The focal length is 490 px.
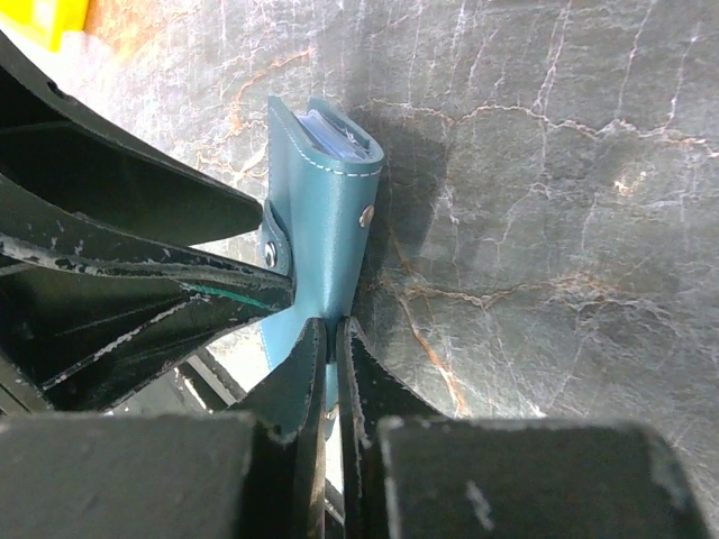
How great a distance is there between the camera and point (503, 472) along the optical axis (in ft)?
0.105

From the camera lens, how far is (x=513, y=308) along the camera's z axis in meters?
0.142

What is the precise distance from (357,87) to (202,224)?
0.079m

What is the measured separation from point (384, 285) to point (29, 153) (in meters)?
0.121

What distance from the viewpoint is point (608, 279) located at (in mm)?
123

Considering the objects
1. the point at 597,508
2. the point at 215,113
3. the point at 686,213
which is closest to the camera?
the point at 597,508

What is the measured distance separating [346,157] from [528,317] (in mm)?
68

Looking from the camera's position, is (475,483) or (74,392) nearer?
(475,483)

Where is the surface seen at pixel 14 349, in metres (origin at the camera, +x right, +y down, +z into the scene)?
(-0.086, 0.020, 0.116)

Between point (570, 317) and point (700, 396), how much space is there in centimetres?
3.2

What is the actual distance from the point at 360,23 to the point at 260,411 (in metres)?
0.154

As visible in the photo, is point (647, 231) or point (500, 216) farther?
point (500, 216)

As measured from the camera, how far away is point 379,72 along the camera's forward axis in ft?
0.573

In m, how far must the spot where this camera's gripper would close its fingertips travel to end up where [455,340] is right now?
0.040

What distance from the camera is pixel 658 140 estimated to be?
0.369 feet

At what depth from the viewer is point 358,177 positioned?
0.123 m

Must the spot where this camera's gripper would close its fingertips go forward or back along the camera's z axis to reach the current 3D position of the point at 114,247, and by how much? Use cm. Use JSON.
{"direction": "back", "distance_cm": 3.3}

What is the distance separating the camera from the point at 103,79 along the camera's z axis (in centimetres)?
41.6

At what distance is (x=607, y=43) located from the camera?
119mm

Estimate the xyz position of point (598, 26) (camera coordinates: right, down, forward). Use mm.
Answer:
(58, -59, 120)

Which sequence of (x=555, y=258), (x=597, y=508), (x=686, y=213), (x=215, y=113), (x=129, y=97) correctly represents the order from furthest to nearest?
(x=129, y=97), (x=215, y=113), (x=555, y=258), (x=686, y=213), (x=597, y=508)

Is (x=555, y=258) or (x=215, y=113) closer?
(x=555, y=258)

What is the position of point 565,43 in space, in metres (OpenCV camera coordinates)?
(0.053, -0.058, 0.126)

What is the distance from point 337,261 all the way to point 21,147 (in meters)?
0.099

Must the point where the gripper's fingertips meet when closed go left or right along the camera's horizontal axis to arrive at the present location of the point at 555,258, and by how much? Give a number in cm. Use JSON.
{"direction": "right", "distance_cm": 6.0}

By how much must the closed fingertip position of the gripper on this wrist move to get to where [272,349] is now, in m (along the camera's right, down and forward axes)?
(-0.029, 0.016, 0.052)

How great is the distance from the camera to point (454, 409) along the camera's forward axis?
0.159 meters
